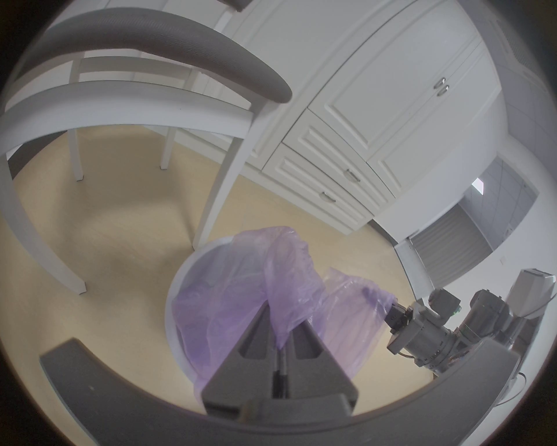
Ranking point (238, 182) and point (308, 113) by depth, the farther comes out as point (238, 182).
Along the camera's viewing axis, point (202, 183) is fifty-seven centimetres out.
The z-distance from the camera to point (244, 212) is sixty-two centimetres.
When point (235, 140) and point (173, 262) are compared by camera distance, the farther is point (173, 262).
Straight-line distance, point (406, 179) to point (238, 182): ninety-seven centimetres.
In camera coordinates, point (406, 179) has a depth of seventy-one centimetres.
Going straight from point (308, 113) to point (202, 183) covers fifty-three centimetres.
